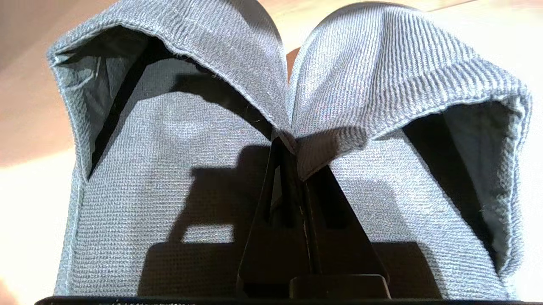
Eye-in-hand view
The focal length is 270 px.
What's the range from the camera to the point at x=46, y=173? Use a full sentence.
Answer: In this image, the depth of the point at x=46, y=173 is roughly 0.37 metres.
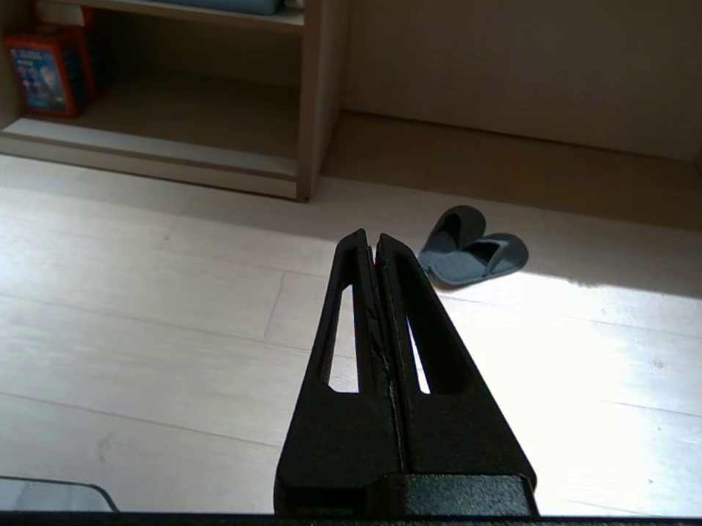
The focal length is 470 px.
What's the range from the camera to the point at x=33, y=253? Use a full sentence.
Answer: In this image, the depth of the point at x=33, y=253 is roughly 0.98 metres.
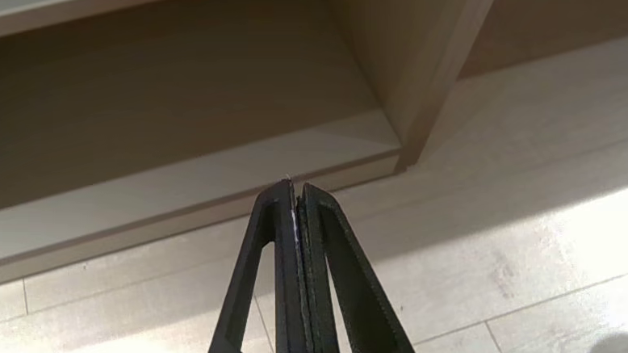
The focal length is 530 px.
What's the range from the camera to the point at x=515, y=109? Use a full sentence.
Answer: In this image, the depth of the point at x=515, y=109 is roughly 0.91 metres.
